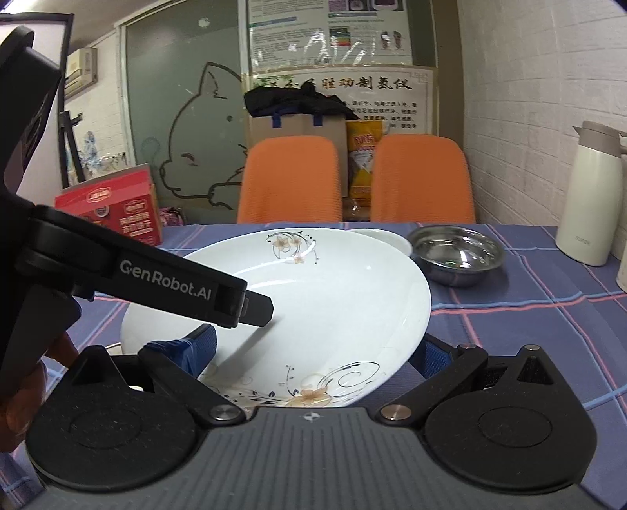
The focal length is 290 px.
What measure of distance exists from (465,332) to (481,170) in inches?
42.25

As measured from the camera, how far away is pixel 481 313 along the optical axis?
301 mm

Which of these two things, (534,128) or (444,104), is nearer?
(534,128)

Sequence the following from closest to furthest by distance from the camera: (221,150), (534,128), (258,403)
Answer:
(258,403), (534,128), (221,150)

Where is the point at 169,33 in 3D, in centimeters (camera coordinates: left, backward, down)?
(83.5, -115.8, -127.3)

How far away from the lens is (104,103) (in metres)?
1.38

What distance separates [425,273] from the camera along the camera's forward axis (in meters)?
0.37

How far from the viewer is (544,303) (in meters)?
0.30

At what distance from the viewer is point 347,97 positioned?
1.25m

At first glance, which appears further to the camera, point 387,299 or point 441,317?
point 441,317

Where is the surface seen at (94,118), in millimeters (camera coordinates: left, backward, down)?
(1536, -1431, -956)

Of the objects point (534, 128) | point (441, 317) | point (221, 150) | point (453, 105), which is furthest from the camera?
point (221, 150)

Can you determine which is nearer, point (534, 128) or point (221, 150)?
point (534, 128)

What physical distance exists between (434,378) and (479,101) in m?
1.33

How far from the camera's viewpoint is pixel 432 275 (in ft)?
1.17

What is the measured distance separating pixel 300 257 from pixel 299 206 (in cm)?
78.2

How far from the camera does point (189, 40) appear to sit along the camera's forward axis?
46.41 inches

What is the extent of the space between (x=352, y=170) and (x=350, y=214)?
223 mm

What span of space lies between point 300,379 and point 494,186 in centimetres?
114.6

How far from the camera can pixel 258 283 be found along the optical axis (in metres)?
0.19

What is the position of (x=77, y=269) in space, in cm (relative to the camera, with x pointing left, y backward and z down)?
(6.9, -6.5, 0.4)

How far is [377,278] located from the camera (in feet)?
0.54

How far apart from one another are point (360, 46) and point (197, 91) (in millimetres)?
894
